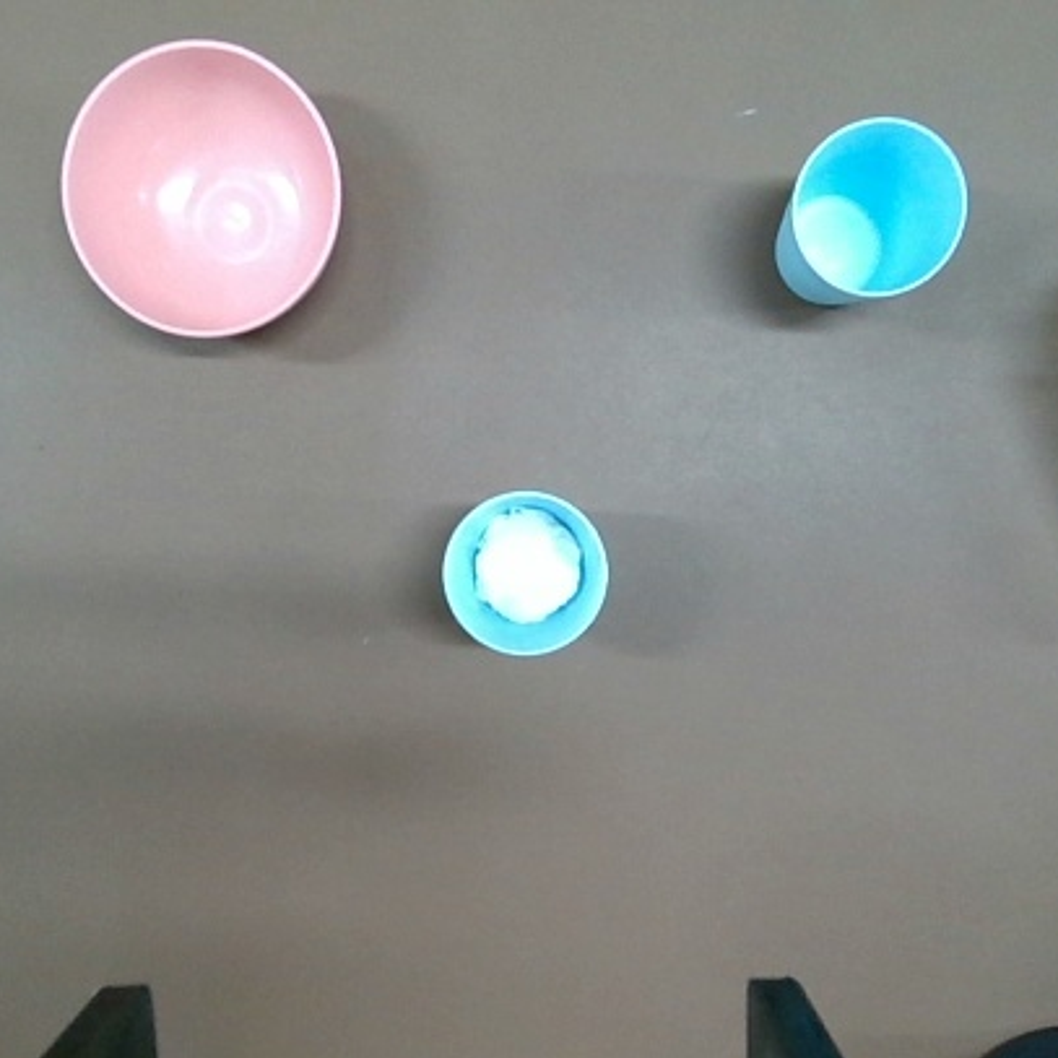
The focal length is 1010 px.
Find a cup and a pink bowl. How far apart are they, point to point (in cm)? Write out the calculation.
Cup: pixel (874, 214), depth ≈ 50.4 cm
Pink bowl: pixel (198, 157), depth ≈ 50.7 cm
Difference across the image ≈ 34.3 cm
Depth difference = 50.7 − 50.4 = 0.3 cm
Total distance = √(difference across the image² + depth difference²) = √(34.3² + 0.3²) = 34.3 cm
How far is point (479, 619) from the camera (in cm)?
51.5
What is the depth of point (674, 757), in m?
0.56
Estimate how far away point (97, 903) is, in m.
0.58
